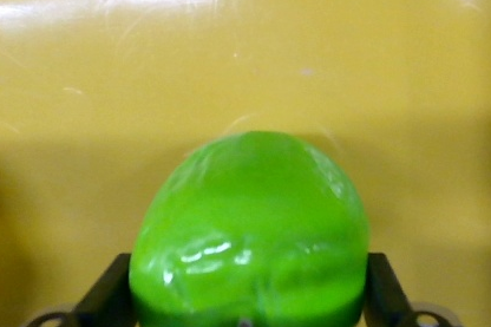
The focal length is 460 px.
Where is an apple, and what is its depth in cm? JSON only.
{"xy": [248, 233], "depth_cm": 12.2}
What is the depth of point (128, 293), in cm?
14.0
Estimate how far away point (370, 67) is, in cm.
17.7
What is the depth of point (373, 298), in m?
0.132
